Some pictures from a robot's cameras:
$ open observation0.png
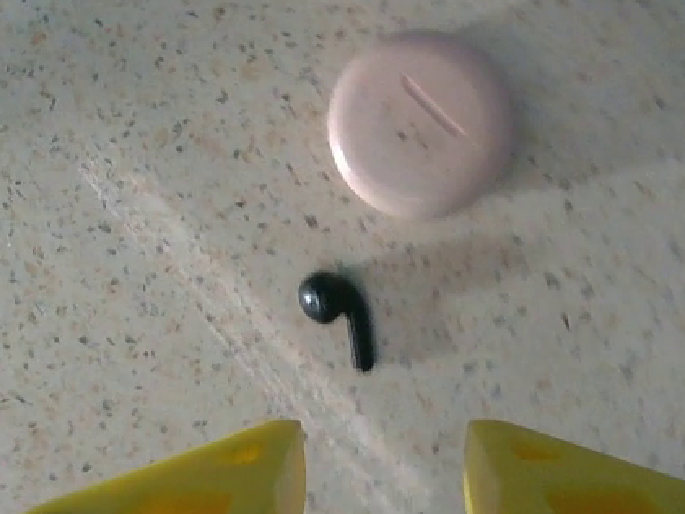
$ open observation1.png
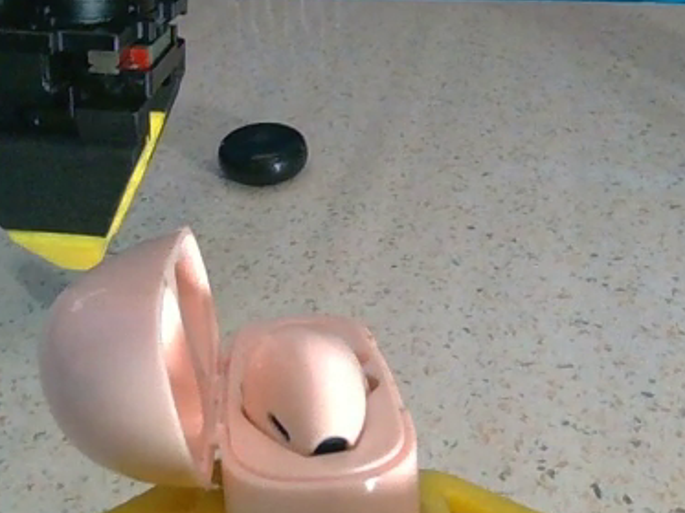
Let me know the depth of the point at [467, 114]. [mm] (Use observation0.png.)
roughly 154 mm
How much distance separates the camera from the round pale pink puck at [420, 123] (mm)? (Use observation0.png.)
roughly 157 mm
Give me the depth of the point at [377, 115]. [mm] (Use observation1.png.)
roughly 447 mm
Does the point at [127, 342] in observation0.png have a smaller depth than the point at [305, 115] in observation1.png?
yes
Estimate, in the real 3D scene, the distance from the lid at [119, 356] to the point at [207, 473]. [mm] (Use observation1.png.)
roughly 15 mm
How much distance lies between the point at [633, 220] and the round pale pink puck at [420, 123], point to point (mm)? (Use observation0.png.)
roughly 64 mm
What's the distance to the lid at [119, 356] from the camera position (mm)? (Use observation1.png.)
roughly 64 mm
